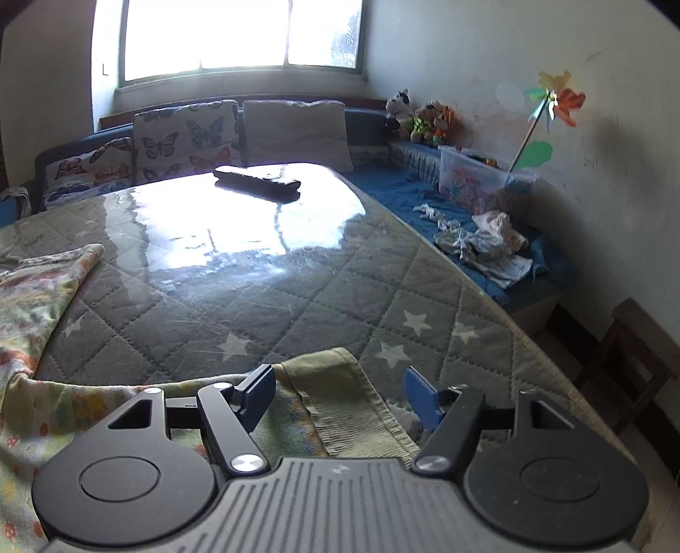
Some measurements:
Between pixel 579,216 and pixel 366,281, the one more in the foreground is pixel 366,281.
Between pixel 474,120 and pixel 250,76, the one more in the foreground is pixel 474,120.
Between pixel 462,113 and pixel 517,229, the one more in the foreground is pixel 517,229.
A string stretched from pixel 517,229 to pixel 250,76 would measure 221 cm.
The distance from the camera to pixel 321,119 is 162 cm.
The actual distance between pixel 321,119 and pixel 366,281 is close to 168 cm.
